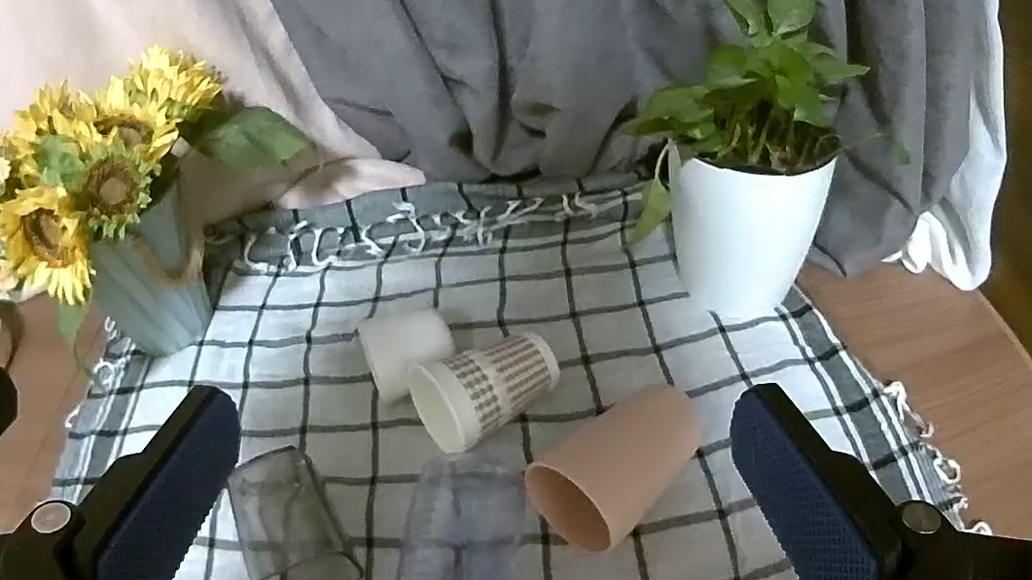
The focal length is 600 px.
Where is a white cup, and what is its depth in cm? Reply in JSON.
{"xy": [405, 344], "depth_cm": 41.9}
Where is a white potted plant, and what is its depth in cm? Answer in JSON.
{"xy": [753, 193], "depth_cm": 35.5}
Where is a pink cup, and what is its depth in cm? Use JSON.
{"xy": [617, 480], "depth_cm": 29.1}
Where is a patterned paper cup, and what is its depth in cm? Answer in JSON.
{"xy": [485, 390], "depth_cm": 36.2}
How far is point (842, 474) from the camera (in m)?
0.070
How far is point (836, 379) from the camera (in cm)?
37.1
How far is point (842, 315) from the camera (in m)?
0.430
